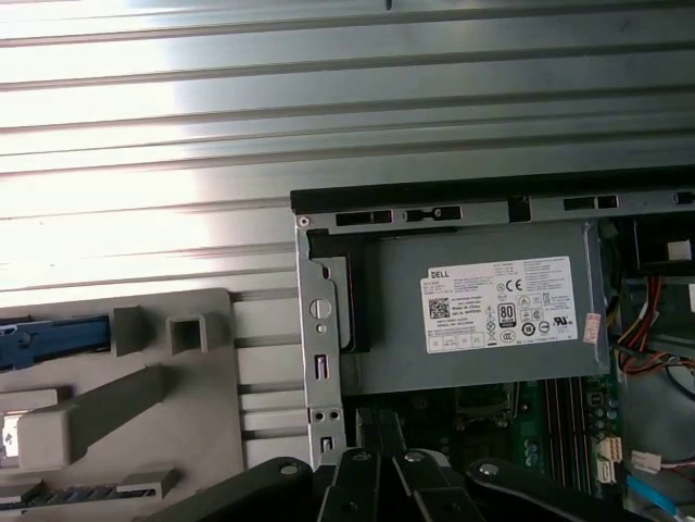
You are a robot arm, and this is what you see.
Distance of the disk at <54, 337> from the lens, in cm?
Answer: 26.8
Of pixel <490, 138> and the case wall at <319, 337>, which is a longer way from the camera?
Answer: pixel <490, 138>
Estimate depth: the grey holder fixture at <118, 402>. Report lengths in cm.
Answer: 28.8
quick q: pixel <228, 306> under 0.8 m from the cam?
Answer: Yes.
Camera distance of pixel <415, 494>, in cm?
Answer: 9.4
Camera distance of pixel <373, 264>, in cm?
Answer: 21.5
